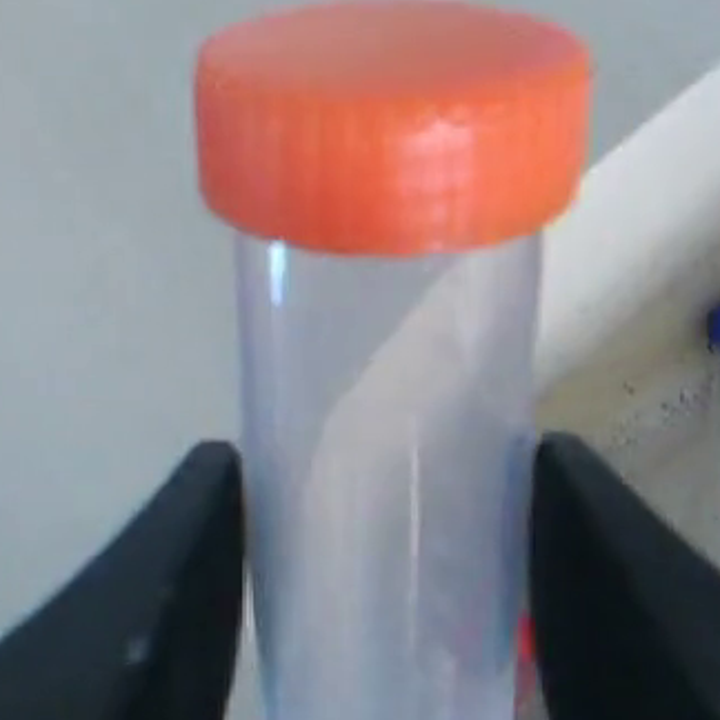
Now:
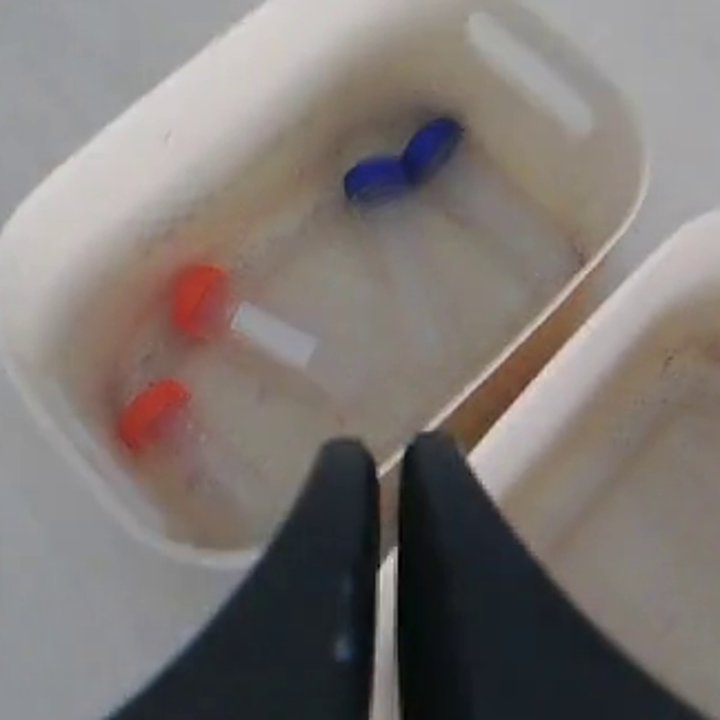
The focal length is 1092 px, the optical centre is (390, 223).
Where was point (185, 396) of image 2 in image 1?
hidden
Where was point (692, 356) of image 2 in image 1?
out of view
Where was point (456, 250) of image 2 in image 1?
out of view
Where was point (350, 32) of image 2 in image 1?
out of view
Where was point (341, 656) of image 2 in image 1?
on the gripper
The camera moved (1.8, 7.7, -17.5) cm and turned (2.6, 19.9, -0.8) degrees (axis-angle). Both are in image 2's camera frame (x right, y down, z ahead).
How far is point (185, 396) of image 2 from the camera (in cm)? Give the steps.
Same point in image 1: hidden, so can't triangulate
Depth: about 54.0 cm
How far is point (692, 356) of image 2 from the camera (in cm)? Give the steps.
Same point in image 1: out of view, so can't triangulate
Depth: about 50.9 cm
